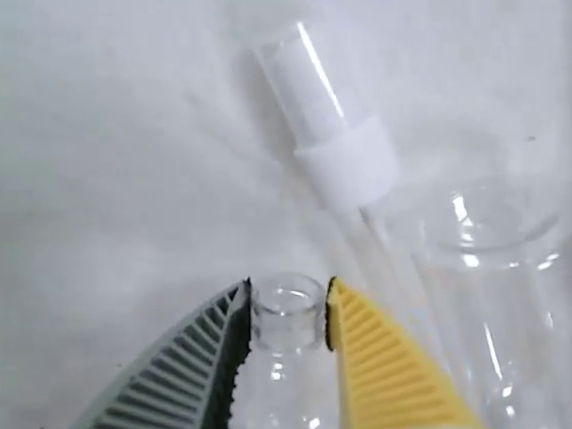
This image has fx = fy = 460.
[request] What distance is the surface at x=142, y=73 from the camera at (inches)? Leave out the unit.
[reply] 5.2
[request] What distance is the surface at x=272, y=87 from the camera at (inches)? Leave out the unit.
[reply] 5.2
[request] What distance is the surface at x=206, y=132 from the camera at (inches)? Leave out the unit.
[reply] 5.4
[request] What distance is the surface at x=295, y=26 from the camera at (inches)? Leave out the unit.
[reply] 5.0
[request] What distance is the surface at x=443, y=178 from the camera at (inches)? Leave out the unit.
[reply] 5.6
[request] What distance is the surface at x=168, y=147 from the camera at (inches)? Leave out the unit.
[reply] 5.5
